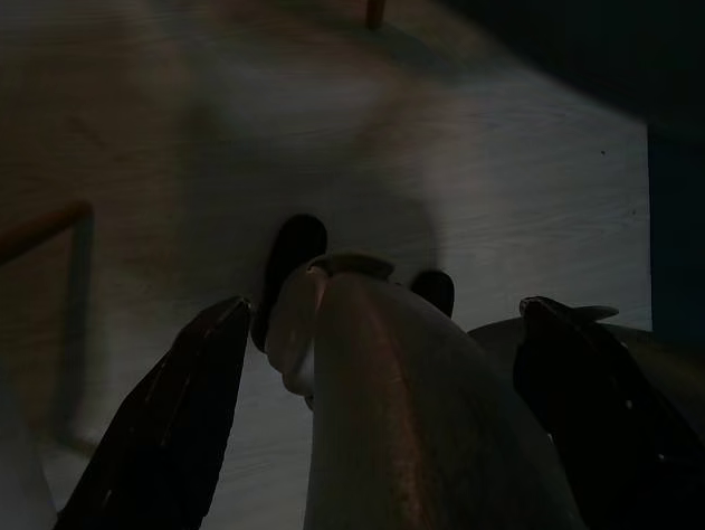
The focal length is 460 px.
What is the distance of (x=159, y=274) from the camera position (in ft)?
1.915

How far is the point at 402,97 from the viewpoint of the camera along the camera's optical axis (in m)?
0.627

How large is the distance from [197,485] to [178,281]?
54.7 centimetres

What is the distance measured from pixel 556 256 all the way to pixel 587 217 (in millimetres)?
81

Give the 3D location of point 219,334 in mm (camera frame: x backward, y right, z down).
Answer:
(-92, -27, 14)

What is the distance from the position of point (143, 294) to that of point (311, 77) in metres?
0.353

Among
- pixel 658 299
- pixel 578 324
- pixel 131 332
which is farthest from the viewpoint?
pixel 658 299

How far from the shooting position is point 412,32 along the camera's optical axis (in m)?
0.625

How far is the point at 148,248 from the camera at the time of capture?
0.578 meters

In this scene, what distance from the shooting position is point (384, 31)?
0.614 metres

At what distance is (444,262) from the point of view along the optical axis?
0.665m

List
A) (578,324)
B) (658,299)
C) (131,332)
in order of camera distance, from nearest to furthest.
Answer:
1. (578,324)
2. (131,332)
3. (658,299)

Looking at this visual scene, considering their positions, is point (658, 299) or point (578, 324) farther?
point (658, 299)

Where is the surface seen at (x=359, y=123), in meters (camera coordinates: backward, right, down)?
(-0.613, 0.009, -0.190)

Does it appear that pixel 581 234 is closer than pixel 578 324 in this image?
No

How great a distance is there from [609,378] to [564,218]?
696mm

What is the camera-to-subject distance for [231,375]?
0.101m

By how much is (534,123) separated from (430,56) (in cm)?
19.0

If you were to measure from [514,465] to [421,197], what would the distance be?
22.67 inches

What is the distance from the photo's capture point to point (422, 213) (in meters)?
0.650

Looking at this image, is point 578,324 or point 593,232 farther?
point 593,232

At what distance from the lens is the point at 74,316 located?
56.7cm

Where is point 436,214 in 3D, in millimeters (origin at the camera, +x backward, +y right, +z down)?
(-657, 120, -73)
